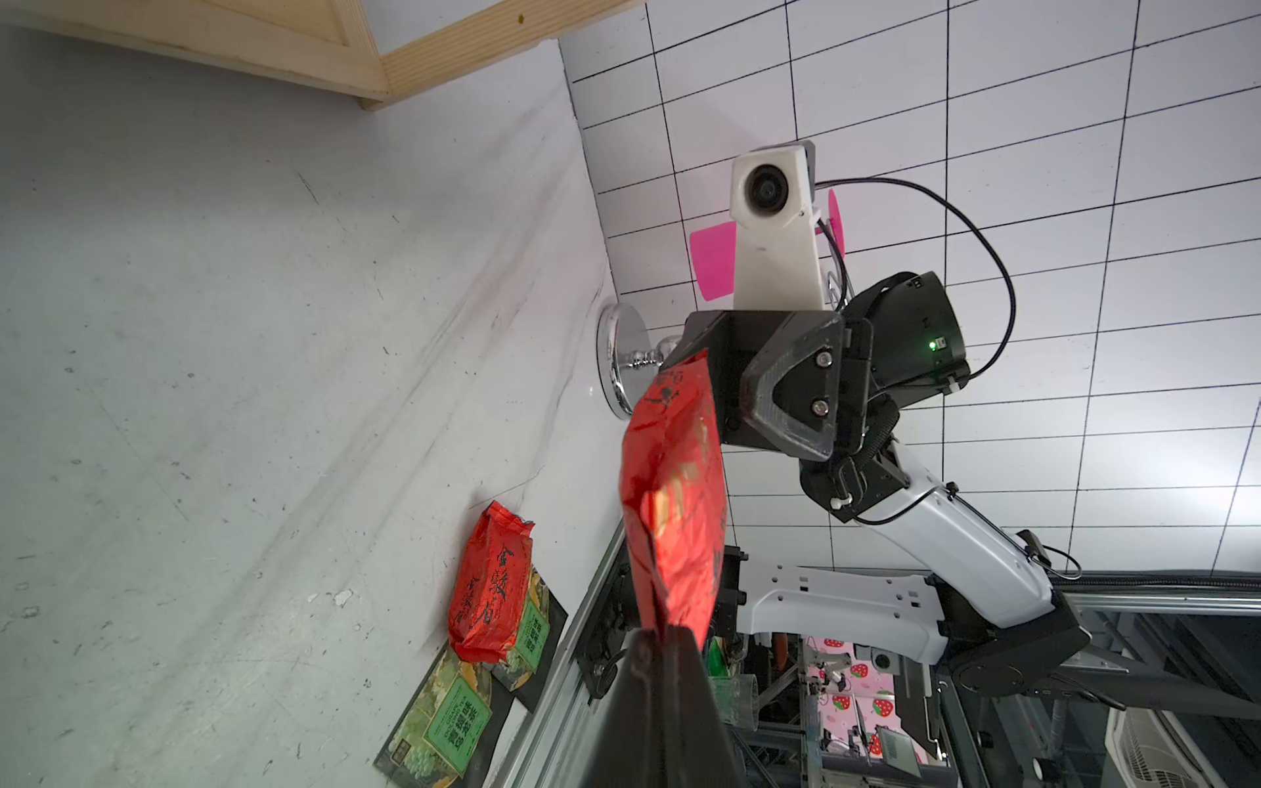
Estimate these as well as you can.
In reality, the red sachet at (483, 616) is 5.0 cm wide.
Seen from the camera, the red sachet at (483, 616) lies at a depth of 29.2 cm.
